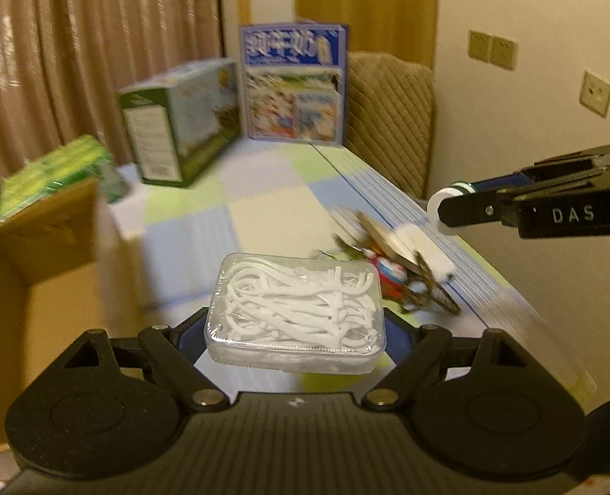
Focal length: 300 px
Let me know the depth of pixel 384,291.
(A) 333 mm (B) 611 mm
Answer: A
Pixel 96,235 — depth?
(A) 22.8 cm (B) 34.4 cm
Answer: A
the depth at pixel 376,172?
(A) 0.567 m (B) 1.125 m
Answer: A
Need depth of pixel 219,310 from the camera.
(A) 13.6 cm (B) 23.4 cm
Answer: A
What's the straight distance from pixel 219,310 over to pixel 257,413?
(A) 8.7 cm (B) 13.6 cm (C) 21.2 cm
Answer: A
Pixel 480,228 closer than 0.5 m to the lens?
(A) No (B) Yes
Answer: A
